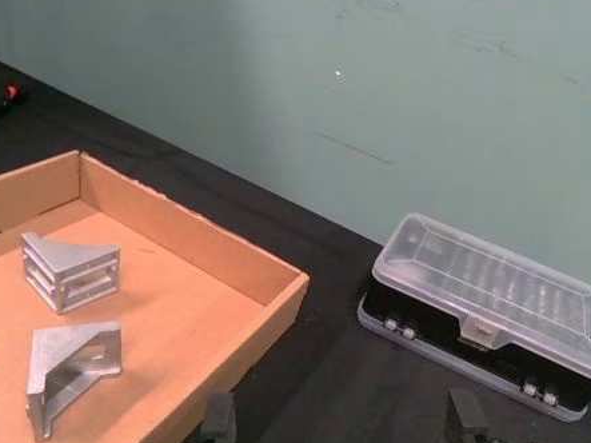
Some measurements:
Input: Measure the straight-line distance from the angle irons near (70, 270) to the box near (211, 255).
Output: 3.7 in
